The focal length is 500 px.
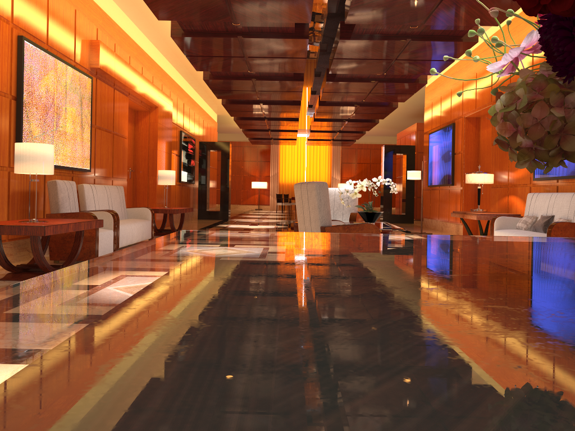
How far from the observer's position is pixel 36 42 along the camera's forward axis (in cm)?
604

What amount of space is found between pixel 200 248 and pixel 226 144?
15.3 metres

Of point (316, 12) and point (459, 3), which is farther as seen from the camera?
point (316, 12)

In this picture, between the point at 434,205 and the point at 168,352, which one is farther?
the point at 434,205

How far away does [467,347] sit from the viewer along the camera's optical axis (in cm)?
31

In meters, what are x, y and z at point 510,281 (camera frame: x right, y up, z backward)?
(0.25, -0.10, -0.56)

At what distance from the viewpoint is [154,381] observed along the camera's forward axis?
24cm

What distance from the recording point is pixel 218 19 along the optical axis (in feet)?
22.9

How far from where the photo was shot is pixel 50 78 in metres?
6.30

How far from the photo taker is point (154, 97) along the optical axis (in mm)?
10736

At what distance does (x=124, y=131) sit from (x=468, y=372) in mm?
9622

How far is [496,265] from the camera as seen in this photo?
696 millimetres

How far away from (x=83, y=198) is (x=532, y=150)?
6.99 meters

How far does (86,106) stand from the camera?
7419 millimetres

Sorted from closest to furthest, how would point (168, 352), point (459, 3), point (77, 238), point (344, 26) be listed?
point (168, 352)
point (77, 238)
point (459, 3)
point (344, 26)

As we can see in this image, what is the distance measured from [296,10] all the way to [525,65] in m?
4.08

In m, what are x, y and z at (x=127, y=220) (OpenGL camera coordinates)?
(-2.47, -0.38, -7.67)

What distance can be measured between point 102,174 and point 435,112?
8.73m

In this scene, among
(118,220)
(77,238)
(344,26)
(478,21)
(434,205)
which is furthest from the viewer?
(434,205)

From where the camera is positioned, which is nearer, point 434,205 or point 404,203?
point 434,205

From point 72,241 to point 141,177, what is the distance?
552cm

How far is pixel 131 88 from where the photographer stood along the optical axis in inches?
360

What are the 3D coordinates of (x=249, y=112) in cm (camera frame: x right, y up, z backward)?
(-113, 248, -1485)
